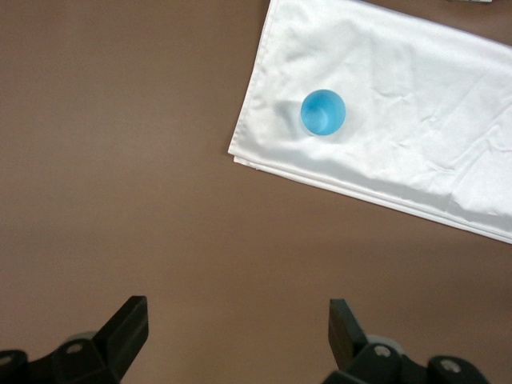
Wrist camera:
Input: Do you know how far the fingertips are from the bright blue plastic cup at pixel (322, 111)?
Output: 44.8 centimetres
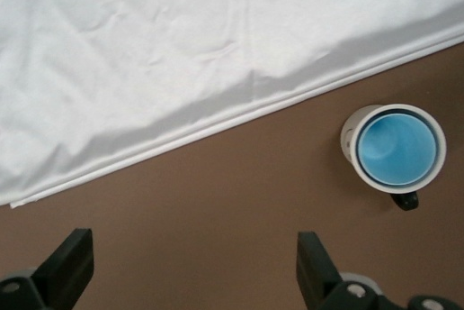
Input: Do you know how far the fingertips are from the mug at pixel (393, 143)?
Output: 35.1 centimetres
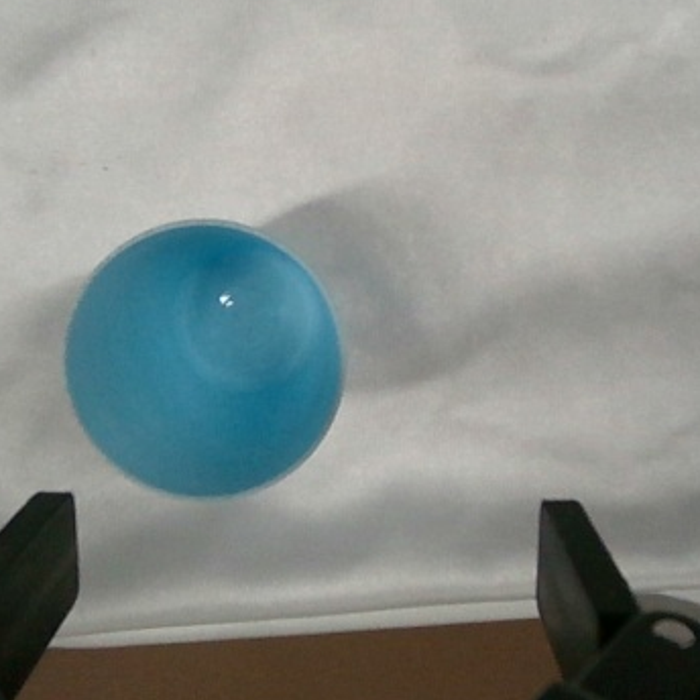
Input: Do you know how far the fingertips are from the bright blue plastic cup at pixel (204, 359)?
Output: 13.5 centimetres
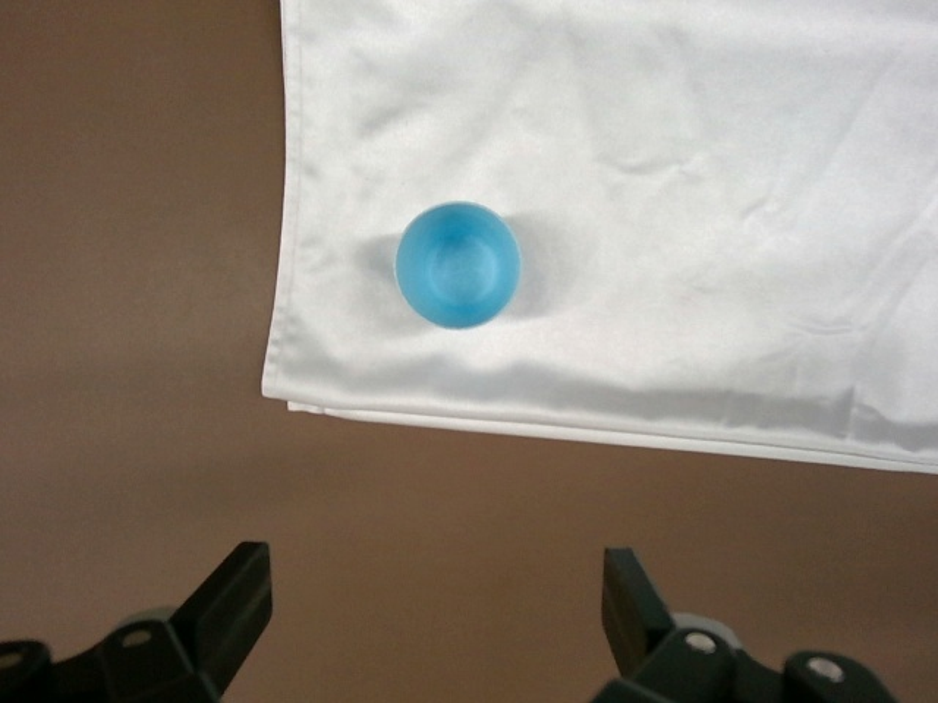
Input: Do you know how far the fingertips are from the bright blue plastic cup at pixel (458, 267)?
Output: 28.4 centimetres
